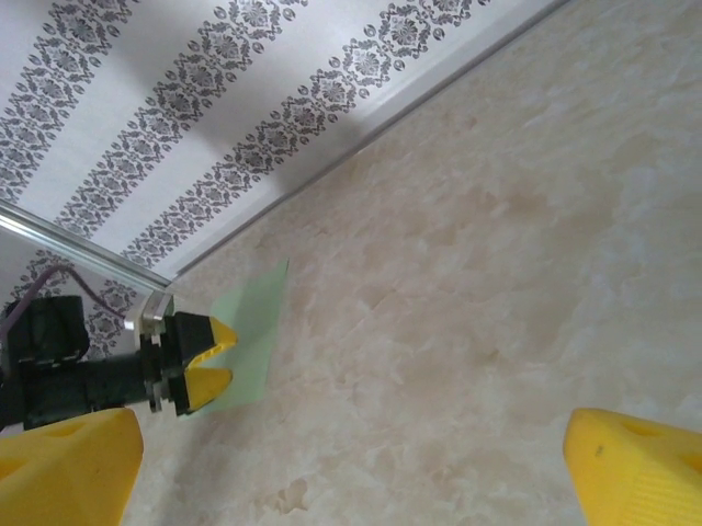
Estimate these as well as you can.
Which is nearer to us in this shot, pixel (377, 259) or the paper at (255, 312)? pixel (377, 259)
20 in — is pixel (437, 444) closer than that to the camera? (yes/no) Yes.
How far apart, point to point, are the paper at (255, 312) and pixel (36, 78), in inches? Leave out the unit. 17.6
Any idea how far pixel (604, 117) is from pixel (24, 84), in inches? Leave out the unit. 28.6
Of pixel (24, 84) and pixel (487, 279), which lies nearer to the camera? pixel (487, 279)
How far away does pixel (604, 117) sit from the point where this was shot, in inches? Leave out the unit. 13.3
